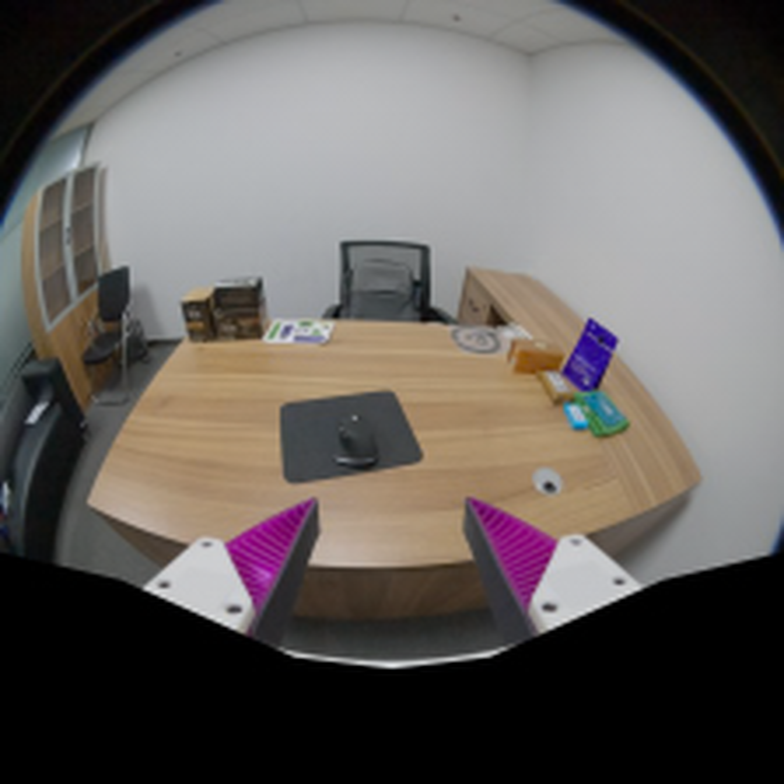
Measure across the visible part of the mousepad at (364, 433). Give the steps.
True span ≈ 26.5 cm
Opposite edges: (280, 444), (412, 427)
Apparent span = √((412 − 280)² + (444 − 427)²) = 133 px
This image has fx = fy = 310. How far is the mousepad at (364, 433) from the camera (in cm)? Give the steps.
Distance from the camera = focal length × true span ÷ apparent span = 310 × 26.5 ÷ 133 = 61.8 cm
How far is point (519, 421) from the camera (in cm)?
66.1
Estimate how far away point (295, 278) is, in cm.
190.9
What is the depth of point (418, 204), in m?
1.654
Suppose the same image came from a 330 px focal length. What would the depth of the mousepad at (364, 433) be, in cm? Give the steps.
Distance from the camera = focal length × true span ÷ apparent span = 330 × 26.5 ÷ 133 = 65.8 cm
